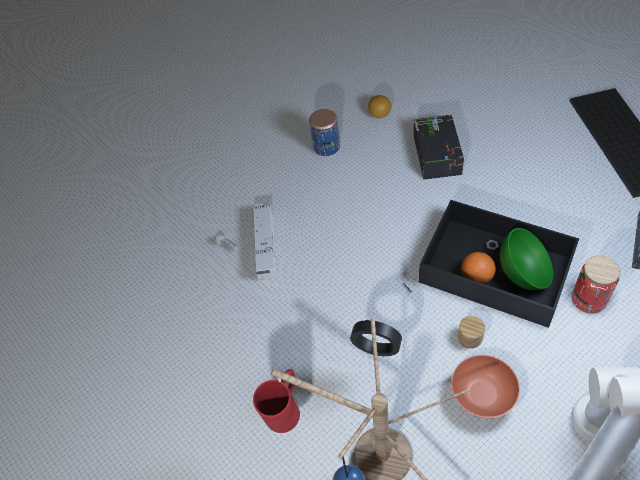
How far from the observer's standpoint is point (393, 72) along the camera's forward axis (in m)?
1.98

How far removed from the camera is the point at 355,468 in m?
1.15

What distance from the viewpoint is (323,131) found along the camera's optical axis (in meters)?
1.73

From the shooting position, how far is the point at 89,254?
5.558ft

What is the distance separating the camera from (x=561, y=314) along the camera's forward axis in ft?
4.82

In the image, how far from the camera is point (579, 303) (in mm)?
1453

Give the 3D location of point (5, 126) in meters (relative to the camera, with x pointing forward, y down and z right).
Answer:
(2.008, -0.340, -0.941)

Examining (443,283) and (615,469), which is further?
(443,283)

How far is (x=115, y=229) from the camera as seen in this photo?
68.25 inches

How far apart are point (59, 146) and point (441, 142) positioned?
108.4 centimetres

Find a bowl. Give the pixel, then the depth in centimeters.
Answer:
[485, 386], 138.7 centimeters

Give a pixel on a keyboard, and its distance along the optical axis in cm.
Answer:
(613, 133), 174.1 cm

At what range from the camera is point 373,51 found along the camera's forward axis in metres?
2.04

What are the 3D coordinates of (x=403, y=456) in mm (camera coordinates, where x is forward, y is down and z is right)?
(1172, 378, 146)

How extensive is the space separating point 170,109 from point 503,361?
1200 mm

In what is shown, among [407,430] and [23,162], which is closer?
[407,430]

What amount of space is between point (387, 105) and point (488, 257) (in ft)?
1.85

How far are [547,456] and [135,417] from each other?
84.3 centimetres

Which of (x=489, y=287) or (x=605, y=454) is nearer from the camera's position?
(x=605, y=454)
